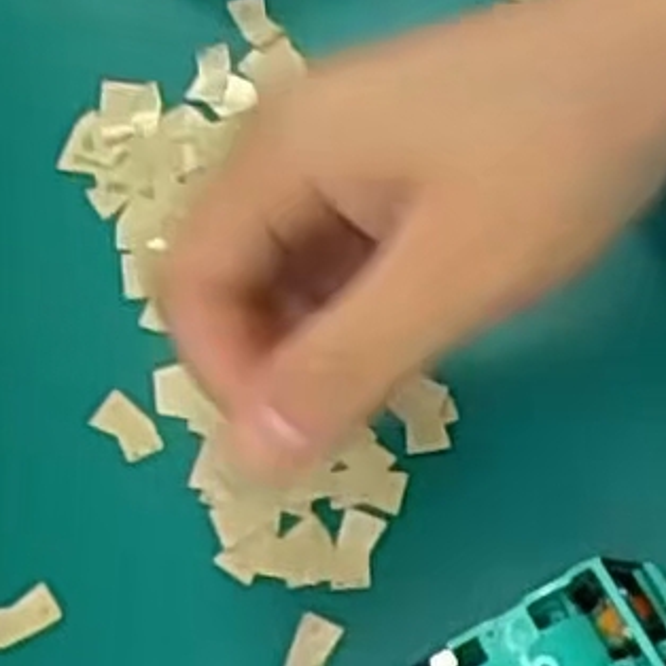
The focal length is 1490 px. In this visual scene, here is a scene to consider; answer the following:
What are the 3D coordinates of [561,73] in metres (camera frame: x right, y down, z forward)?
(0.044, -0.050, 0.283)

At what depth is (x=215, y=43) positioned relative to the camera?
1.488 ft

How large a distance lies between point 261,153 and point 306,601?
5.56 inches

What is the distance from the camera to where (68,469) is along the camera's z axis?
1.353ft

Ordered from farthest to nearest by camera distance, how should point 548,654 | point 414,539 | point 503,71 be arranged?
1. point 414,539
2. point 548,654
3. point 503,71

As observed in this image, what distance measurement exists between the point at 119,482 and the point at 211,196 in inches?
5.18

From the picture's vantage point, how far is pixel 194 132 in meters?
0.443

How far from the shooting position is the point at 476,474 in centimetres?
39.9

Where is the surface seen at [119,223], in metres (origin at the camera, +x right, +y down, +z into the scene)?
(-0.061, -0.031, 0.432)

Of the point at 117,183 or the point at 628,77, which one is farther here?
the point at 117,183

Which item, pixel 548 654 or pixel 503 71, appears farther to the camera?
pixel 548 654

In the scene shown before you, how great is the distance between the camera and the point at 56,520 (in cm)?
40.5

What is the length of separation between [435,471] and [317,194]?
129mm

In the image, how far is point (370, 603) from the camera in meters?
0.387

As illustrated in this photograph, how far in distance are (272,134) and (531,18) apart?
5.7 cm

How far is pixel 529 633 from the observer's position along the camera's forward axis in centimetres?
33.9

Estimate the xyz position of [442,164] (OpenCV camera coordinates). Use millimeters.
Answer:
(21, -32, 280)

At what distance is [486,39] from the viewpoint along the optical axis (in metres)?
0.287

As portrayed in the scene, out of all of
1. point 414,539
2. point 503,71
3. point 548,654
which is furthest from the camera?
point 414,539

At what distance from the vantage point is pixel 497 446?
1.309 ft

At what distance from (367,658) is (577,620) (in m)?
0.060

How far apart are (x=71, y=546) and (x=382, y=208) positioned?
0.520 ft
